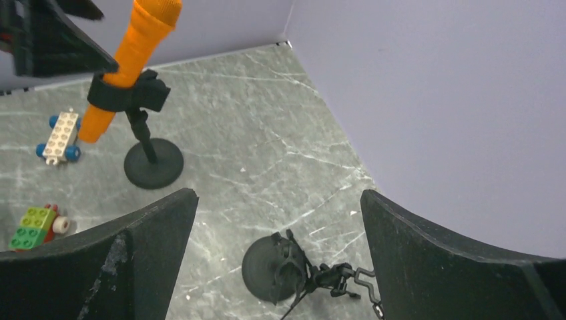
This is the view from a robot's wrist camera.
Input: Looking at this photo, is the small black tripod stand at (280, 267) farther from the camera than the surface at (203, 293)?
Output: No
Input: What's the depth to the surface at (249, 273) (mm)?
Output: Looks like 514 mm.
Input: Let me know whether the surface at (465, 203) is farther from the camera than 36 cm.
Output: Yes
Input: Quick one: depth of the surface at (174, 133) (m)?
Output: About 0.625 m from the camera.
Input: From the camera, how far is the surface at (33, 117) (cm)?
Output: I'd estimate 57.6 cm.
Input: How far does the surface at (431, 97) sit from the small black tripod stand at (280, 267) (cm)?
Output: My estimate is 37.7 cm.
